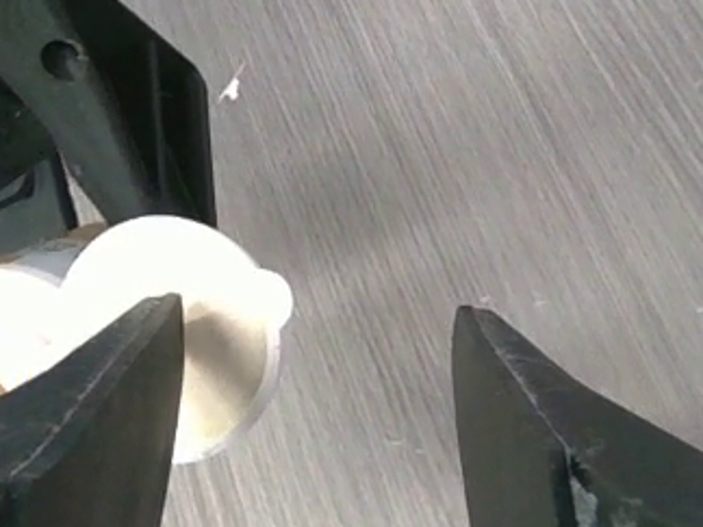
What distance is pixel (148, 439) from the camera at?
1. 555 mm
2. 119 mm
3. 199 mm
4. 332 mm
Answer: 2
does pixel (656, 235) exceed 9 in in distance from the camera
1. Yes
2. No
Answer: 1
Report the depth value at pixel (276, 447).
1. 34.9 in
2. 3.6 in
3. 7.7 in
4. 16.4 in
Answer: 4
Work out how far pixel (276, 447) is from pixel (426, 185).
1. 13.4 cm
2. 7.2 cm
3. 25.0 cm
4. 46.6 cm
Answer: 1
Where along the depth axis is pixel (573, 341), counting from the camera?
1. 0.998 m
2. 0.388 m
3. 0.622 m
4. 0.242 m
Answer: 2
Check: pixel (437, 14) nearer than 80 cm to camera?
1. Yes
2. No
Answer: 1
